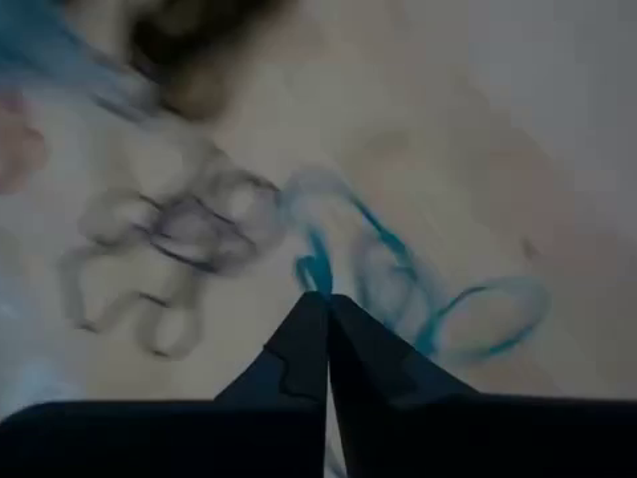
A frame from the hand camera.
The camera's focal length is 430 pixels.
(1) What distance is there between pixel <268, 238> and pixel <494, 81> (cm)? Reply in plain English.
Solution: The distance of pixel <268, 238> from pixel <494, 81> is about 15.4 cm.
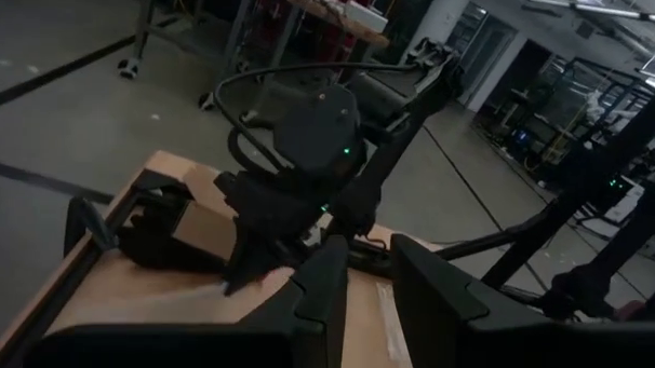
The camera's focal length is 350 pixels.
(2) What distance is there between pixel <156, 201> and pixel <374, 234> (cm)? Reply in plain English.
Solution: The distance of pixel <156, 201> from pixel <374, 234> is about 46.3 cm.
